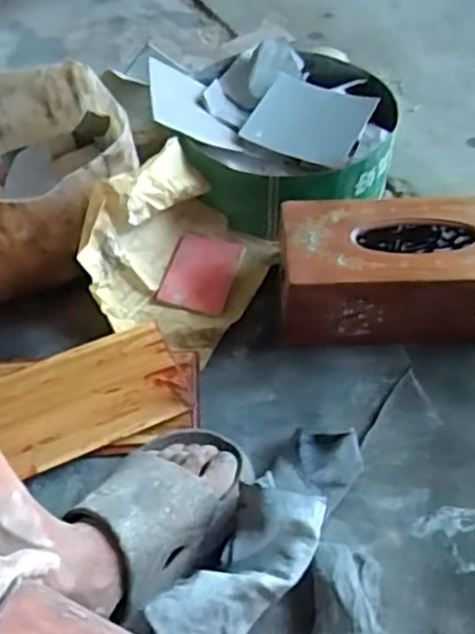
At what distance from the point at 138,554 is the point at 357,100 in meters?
0.574

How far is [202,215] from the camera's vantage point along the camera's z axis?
2.664ft

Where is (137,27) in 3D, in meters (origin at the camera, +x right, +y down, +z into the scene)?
(-0.169, -0.486, 1.125)

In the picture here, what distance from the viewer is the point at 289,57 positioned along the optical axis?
2.857 ft

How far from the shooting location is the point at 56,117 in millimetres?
803

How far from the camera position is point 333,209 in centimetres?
70.6

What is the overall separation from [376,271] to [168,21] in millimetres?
723

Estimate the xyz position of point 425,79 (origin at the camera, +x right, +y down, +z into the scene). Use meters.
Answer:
(0.278, -0.352, 1.003)

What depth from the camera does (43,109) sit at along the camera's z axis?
79.5cm

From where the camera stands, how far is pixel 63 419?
2.160ft

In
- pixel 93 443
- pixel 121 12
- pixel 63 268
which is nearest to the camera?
pixel 93 443

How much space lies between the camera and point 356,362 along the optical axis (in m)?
0.702

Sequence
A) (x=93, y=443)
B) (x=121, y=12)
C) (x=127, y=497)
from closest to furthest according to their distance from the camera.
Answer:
(x=127, y=497)
(x=93, y=443)
(x=121, y=12)

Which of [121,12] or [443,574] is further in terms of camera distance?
[121,12]

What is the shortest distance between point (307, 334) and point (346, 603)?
10.31 inches

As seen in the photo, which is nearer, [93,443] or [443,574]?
[443,574]

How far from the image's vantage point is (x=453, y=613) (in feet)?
1.827

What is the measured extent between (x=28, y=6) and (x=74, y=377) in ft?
2.683

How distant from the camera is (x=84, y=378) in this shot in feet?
2.243

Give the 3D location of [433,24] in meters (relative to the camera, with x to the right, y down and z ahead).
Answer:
(0.318, -0.475, 1.096)

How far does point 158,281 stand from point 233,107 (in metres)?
0.263

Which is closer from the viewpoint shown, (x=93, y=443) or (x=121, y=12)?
(x=93, y=443)

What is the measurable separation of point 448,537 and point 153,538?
24.8 centimetres
